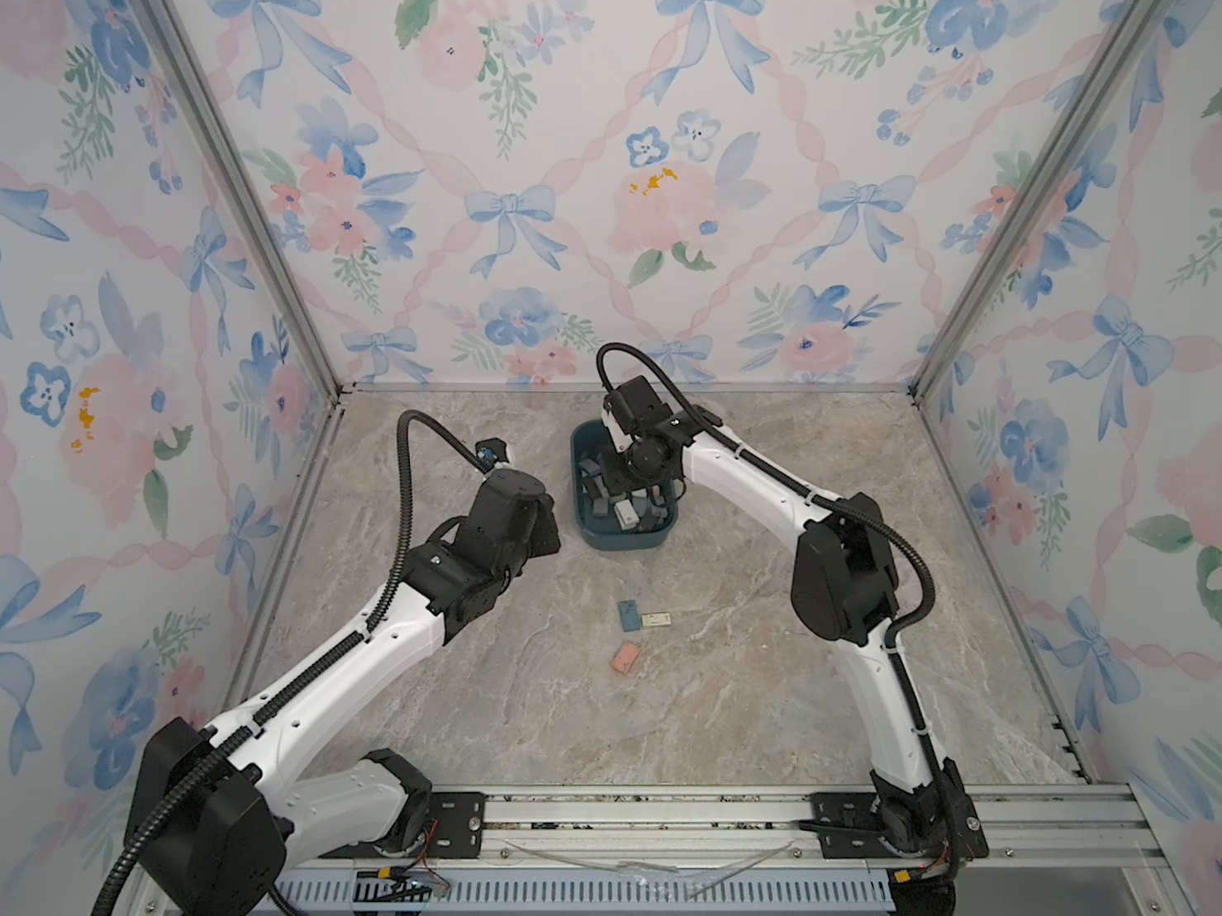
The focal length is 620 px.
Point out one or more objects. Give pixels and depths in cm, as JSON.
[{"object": "white eraser", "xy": [625, 515], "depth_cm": 101.7}, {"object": "pink eraser", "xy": [625, 658], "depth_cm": 88.1}]
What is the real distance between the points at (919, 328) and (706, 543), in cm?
58.6
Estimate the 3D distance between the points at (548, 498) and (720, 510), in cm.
51.5
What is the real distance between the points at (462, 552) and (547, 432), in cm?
57.1
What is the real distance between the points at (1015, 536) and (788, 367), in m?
0.483
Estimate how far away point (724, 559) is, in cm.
99.1
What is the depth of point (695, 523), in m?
1.035
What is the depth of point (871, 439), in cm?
115.2
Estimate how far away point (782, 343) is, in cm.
118.3
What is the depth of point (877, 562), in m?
0.602
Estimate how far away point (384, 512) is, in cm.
104.2
